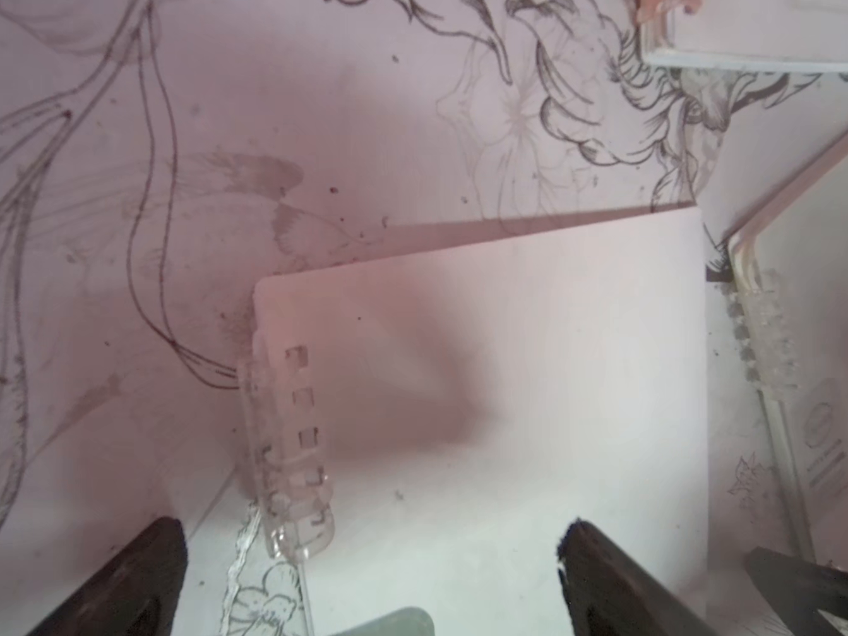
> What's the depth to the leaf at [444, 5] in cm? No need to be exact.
11 cm.
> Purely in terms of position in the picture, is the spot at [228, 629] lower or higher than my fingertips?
Lower.
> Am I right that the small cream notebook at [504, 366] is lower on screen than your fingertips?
No.
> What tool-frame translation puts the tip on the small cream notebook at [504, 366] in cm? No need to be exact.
4 cm to the right, 2 cm up, 4 cm forward.
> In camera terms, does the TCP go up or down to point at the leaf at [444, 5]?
Up.
